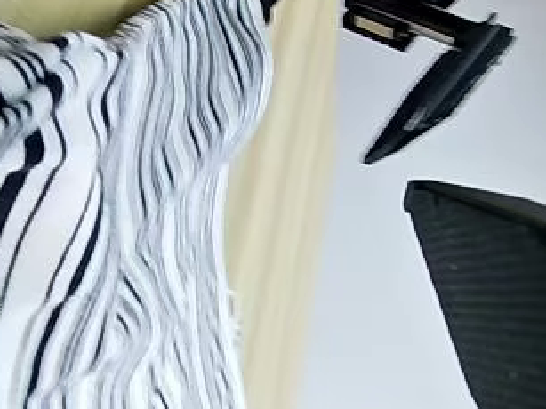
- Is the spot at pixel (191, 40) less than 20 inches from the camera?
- yes
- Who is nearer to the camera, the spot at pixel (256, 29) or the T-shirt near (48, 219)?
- the T-shirt near (48, 219)
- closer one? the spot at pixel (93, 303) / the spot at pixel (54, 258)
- the spot at pixel (54, 258)
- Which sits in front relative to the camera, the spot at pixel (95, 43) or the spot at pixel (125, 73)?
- the spot at pixel (95, 43)
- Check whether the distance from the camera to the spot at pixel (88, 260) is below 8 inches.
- yes
